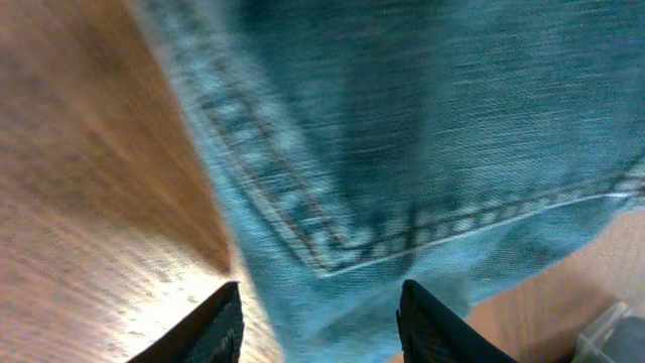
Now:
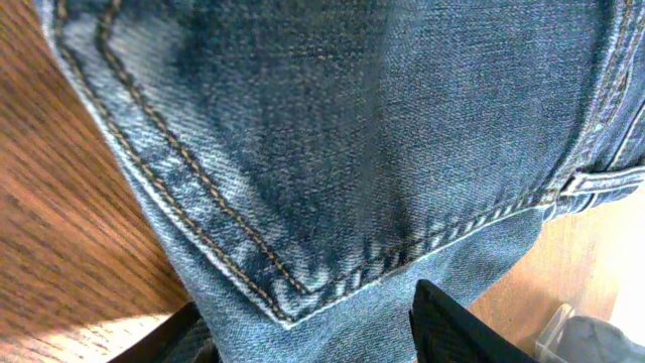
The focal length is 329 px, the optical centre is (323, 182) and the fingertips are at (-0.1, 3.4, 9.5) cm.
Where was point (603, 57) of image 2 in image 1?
out of view
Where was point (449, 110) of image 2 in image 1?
[528, 77]
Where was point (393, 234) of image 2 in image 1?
[445, 203]
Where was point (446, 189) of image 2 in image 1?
[508, 164]
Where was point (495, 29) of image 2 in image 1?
out of view
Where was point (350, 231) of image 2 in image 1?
[400, 194]
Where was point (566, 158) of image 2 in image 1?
out of view
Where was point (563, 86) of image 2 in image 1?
out of view
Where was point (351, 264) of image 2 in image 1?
[395, 228]
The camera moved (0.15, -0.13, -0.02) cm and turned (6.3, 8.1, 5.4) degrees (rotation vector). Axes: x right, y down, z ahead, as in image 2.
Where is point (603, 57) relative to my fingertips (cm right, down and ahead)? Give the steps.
In image 1: out of view, so can't triangulate
Estimated depth ~ 10.1 cm
Right of the camera = (x - centre x) * depth / focal length = (603 - 323) * 10.1 / 329 = 8.6 cm
Down from the camera = (y - centre y) * depth / focal length = (57 - 182) * 10.1 / 329 = -3.8 cm
Offset = (right, down, depth) - fingertips = (8.6, -3.8, 10.1) - (-0.1, 3.4, 9.5) = (8.7, -7.2, 0.6) cm
If I closed now, would that point be between the fingertips? no
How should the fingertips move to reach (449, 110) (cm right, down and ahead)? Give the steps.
In image 1: (528, 77)
Lens distortion: small
With the camera's turn undone = (528, 77) rotated by (-6.3, -8.1, -5.4) degrees = (456, 107)
Shift in x = 456 - 449 = 7 px, too small to triangulate
Estimated depth ~ 8.6 cm
Right of the camera = (x - centre x) * depth / focal length = (449 - 323) * 8.6 / 329 = 3.3 cm
Down from the camera = (y - centre y) * depth / focal length = (110 - 182) * 8.6 / 329 = -1.9 cm
Offset = (right, down, depth) - fingertips = (3.3, -1.9, 8.6) - (-0.1, 3.4, 9.5) = (3.4, -5.3, -0.9) cm
If I closed now, would that point be between the fingertips? no
